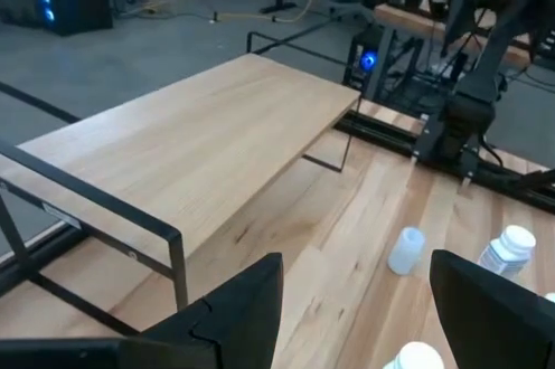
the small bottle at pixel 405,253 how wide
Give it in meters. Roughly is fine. I'd put it at 0.04 m.
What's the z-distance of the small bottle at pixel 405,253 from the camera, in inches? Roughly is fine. Close to 18 in.
